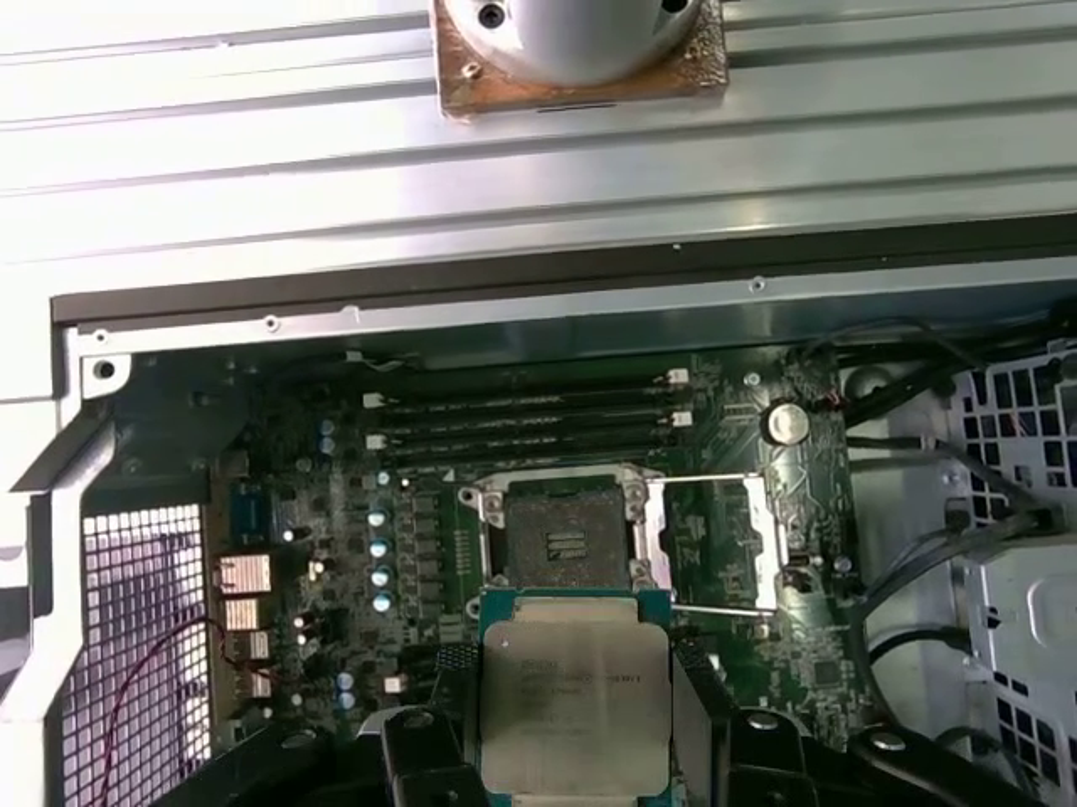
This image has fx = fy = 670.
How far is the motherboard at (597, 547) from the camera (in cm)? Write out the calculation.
Real size ≈ 30.5 cm
Opposite edges: (224, 547), (855, 547)
Size in pixels = 855 − 224 = 631 px
Distance from the camera = focal length × real size ÷ size in pixels = 670 × 30.5 ÷ 631 = 32.4 cm
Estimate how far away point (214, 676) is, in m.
0.294
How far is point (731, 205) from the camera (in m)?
0.360
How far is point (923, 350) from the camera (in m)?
0.346
